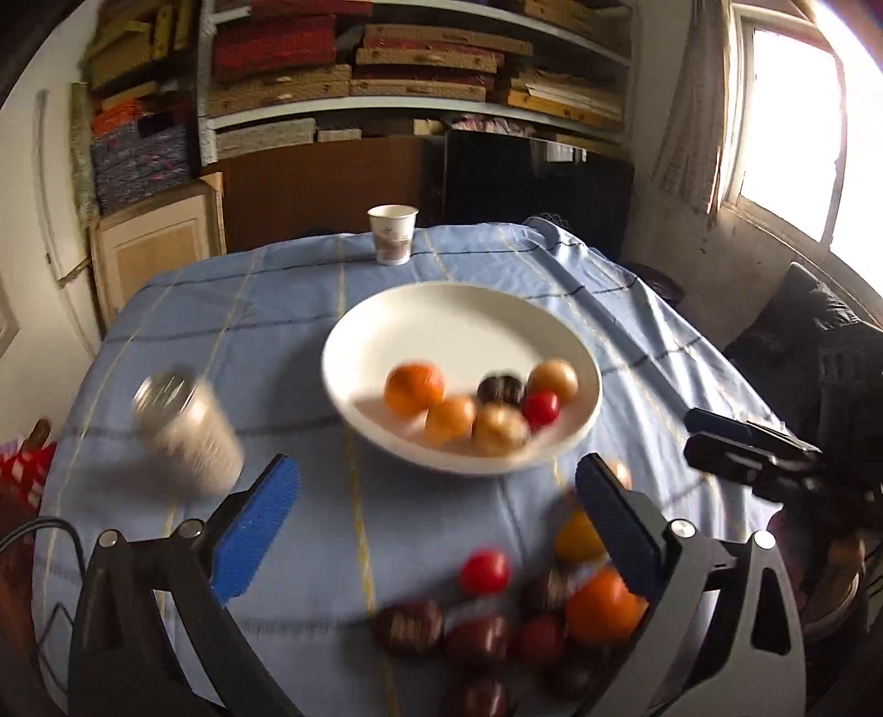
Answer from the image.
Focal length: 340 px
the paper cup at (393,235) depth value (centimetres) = 48.0
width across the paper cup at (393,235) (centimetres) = 6.5
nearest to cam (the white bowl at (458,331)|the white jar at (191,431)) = white jar
